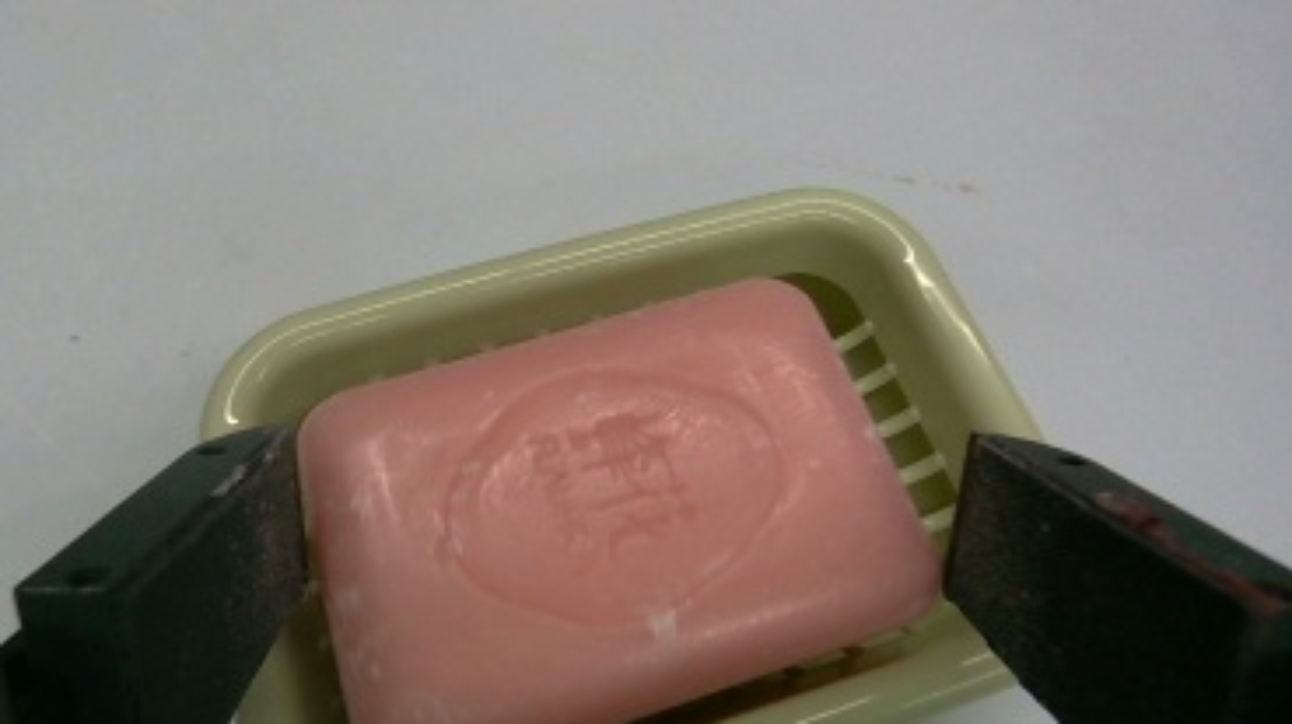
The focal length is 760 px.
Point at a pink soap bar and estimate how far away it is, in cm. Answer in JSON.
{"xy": [614, 529], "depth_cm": 9.5}
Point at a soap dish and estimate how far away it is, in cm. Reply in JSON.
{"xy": [810, 236], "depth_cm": 13.1}
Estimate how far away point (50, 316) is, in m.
0.16
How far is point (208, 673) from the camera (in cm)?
6.8
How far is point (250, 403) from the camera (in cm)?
11.8
